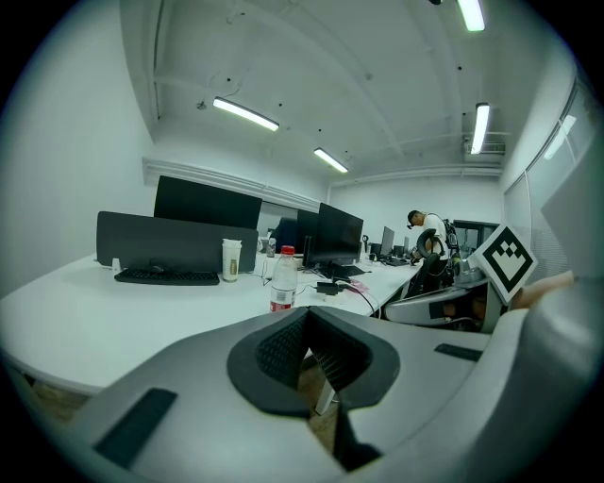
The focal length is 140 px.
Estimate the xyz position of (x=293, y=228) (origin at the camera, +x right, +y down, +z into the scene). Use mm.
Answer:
(-133, -123, 1788)

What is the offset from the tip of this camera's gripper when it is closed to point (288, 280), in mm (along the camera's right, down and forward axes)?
(-47, 49, 225)

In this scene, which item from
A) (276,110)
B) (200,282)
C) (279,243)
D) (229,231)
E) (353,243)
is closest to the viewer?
(200,282)

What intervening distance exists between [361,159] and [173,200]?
15.349 ft

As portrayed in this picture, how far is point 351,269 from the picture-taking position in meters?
1.146

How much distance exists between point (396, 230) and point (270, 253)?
356.1cm

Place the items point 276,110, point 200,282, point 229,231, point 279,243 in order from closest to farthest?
point 200,282 → point 229,231 → point 279,243 → point 276,110

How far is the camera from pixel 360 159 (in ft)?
12.851

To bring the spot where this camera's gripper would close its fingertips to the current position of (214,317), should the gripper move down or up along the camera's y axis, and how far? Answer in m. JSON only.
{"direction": "down", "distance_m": 0.174}

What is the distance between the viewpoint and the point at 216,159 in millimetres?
2683

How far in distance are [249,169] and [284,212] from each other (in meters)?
1.638

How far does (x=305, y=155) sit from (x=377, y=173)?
2.263 metres

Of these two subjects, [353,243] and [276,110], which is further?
[276,110]

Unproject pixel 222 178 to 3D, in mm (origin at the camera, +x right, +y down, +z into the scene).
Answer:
(-1848, -1346, 2815)

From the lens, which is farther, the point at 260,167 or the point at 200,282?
the point at 260,167

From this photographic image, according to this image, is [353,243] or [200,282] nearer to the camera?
[200,282]

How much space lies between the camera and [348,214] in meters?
1.089

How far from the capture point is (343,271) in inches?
41.49

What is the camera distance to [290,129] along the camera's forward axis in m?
2.897

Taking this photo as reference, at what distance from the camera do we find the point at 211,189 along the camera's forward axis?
705 mm

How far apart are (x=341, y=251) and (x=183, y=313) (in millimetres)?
1018

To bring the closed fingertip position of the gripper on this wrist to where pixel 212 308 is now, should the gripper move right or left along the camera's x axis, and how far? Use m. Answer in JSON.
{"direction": "left", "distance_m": 0.299}

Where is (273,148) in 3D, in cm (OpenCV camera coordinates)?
(-86.2, -248.5, 351.0)

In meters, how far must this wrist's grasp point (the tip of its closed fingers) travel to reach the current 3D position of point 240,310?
0.408

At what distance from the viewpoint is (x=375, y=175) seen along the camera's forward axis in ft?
12.621

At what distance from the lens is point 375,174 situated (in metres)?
3.872

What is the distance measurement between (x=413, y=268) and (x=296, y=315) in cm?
208.4
